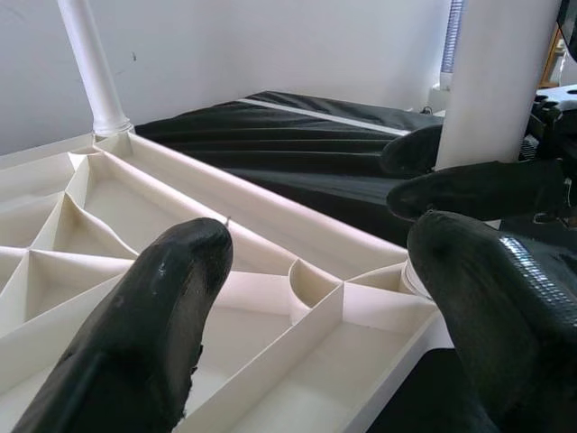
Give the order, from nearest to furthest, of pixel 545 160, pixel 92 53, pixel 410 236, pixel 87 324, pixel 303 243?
pixel 87 324 → pixel 410 236 → pixel 545 160 → pixel 303 243 → pixel 92 53

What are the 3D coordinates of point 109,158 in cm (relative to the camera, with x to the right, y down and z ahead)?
(-20.0, -6.3, 40.2)

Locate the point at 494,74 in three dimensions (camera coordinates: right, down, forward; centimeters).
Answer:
(9.0, -6.3, 16.3)

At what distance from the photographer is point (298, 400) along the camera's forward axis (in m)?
0.179

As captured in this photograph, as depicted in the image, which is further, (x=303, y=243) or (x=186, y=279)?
(x=303, y=243)

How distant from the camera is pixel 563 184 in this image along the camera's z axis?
0.552 feet

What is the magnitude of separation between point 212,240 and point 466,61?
0.151 meters

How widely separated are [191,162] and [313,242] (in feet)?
0.556

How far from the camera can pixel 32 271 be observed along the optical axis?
0.244 meters

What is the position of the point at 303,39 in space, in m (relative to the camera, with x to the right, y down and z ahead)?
(0.025, -0.403, 0.839)

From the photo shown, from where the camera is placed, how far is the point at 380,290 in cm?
21.7

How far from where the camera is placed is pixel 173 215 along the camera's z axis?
343mm

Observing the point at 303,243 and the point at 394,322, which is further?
the point at 303,243

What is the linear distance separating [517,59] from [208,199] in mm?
272

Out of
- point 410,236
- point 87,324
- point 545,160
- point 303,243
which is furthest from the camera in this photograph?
point 303,243

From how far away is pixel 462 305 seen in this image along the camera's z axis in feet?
0.252

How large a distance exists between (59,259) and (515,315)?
0.272 metres

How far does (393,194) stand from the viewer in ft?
0.594

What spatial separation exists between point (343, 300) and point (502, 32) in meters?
0.156

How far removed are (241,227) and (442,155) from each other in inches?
6.04

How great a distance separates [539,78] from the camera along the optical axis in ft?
0.540

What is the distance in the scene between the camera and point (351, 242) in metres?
0.270

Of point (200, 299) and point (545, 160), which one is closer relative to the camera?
point (200, 299)
